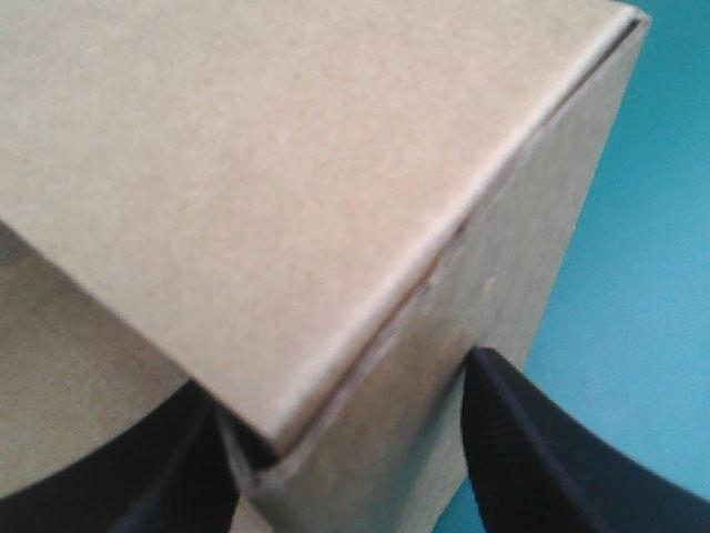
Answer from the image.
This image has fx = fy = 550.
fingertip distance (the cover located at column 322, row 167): 6.0 centimeters
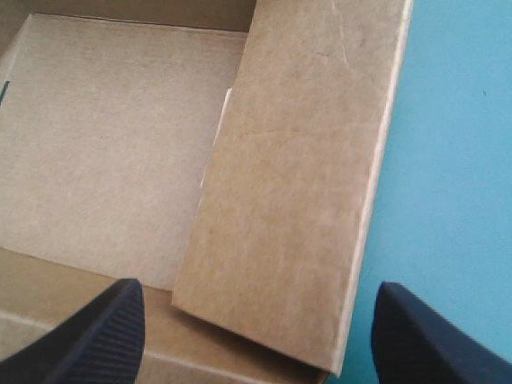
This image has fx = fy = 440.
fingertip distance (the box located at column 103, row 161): 22.3 centimeters
